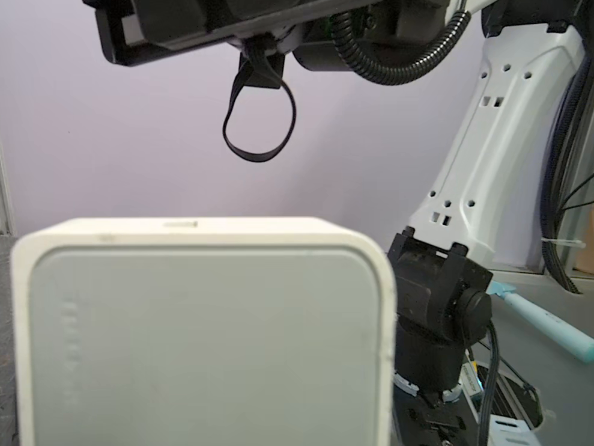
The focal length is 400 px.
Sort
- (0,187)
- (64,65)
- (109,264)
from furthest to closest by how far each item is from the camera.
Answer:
(0,187)
(64,65)
(109,264)

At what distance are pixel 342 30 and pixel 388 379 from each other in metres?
0.185

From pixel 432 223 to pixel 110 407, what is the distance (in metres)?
0.376

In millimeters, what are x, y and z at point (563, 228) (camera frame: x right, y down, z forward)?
(373, 7, 715)

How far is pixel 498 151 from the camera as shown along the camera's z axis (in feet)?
1.318

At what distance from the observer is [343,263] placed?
0.078m

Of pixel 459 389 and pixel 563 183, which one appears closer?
pixel 459 389

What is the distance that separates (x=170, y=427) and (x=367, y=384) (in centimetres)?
3.7

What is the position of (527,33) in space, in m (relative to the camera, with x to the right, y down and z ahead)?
(0.187, -0.151, 0.405)

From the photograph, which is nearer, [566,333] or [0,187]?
[566,333]

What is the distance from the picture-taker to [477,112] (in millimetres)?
412

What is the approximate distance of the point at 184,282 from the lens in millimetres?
71

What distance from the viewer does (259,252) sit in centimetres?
7.4

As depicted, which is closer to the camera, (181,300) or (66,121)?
(181,300)

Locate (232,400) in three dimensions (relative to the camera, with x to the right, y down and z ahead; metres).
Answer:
(-0.012, 0.031, 0.075)

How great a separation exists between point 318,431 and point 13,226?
0.928 meters

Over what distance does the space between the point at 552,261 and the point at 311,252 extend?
2.443 ft

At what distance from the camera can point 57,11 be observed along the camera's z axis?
638mm

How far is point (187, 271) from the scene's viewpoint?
7.1 centimetres

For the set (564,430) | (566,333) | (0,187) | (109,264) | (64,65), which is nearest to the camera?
(109,264)

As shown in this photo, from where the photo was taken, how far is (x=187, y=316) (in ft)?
0.235

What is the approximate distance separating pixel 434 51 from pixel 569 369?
408 mm

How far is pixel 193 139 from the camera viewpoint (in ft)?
2.332
